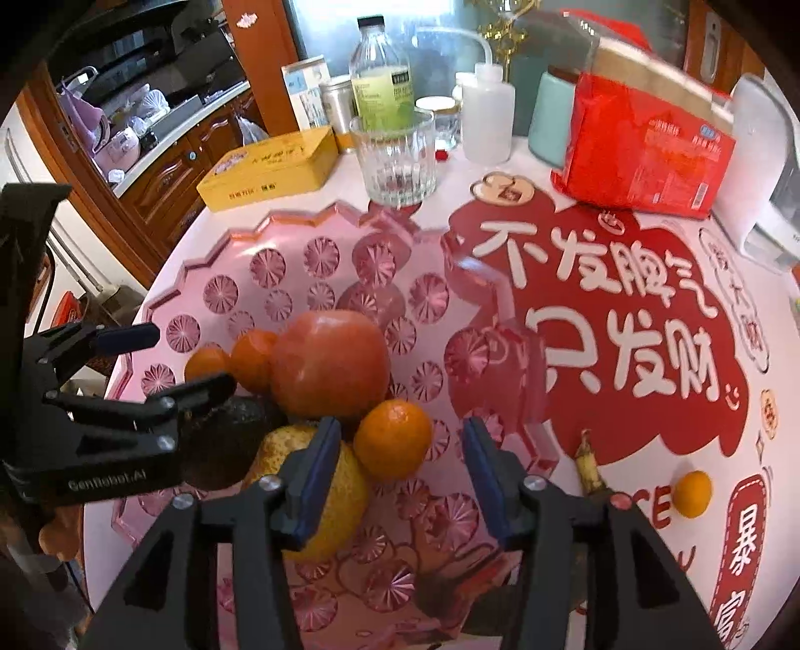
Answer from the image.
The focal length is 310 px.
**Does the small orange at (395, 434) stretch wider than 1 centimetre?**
yes

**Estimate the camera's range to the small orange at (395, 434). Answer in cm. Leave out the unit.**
13.4

